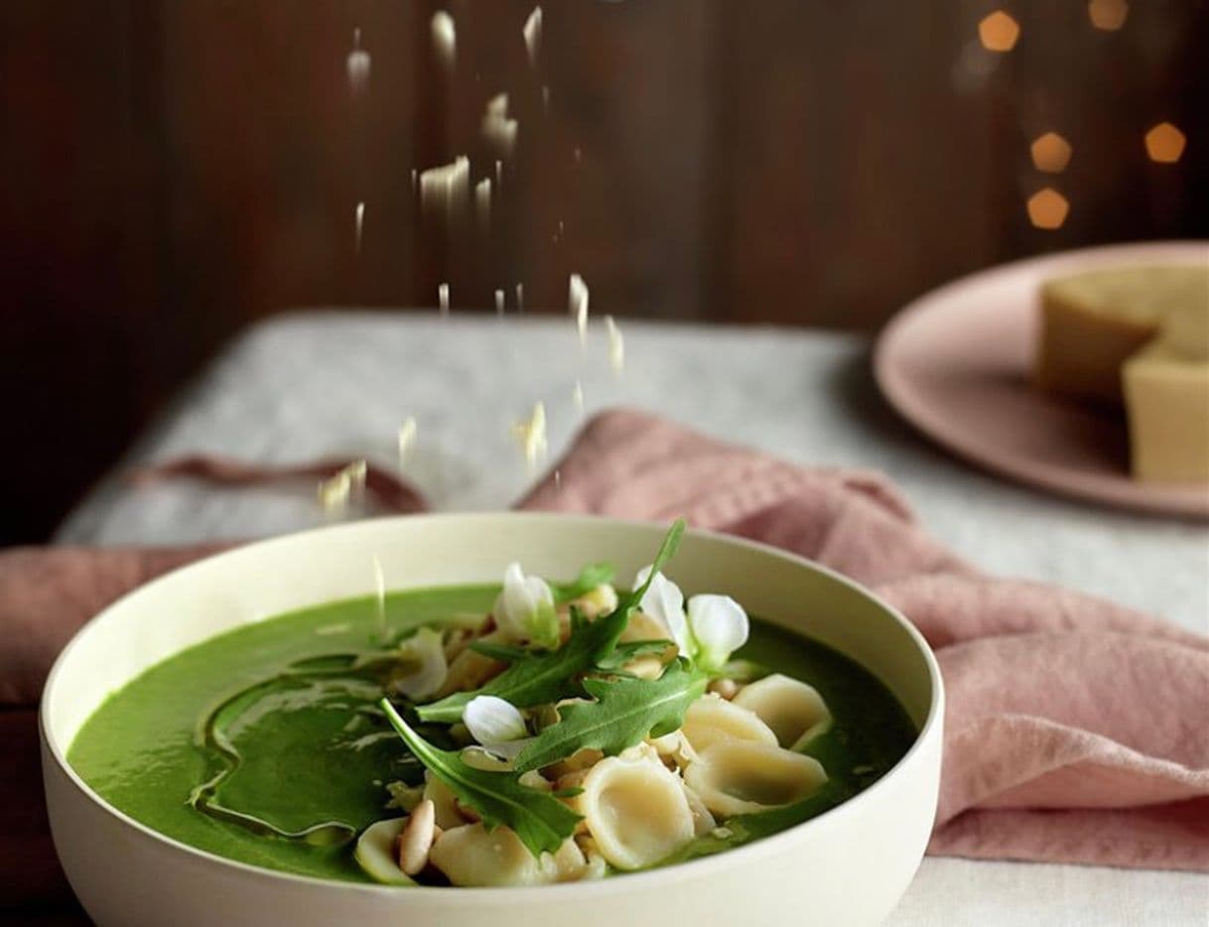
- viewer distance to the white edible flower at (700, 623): 56cm.
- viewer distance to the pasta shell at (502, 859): 50cm.
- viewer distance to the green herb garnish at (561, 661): 55cm.
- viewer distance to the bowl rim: 47cm.
